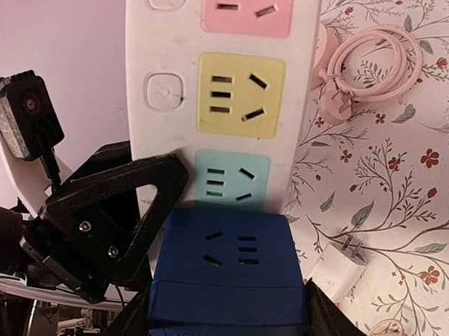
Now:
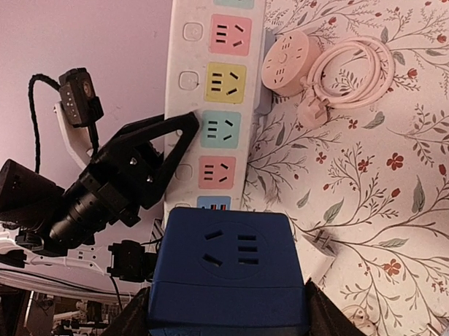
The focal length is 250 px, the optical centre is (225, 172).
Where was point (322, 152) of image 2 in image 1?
[347, 150]
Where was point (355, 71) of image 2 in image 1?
[379, 62]
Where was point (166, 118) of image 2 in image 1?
moved
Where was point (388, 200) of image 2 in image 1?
[424, 201]
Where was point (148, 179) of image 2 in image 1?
moved
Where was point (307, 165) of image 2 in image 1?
[330, 164]
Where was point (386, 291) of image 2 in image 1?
[423, 301]
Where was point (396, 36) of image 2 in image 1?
[421, 24]
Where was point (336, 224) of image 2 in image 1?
[366, 229]
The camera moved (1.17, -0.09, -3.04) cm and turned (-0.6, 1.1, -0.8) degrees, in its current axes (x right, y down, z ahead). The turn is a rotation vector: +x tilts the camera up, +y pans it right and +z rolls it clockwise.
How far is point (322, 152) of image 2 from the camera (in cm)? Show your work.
In image 1: (347, 150)
Lens distortion: too large to triangulate
Depth ≈ 27.5 cm
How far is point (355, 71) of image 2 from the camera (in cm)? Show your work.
In image 1: (379, 62)
Lens distortion: too large to triangulate
Depth ≈ 25.0 cm
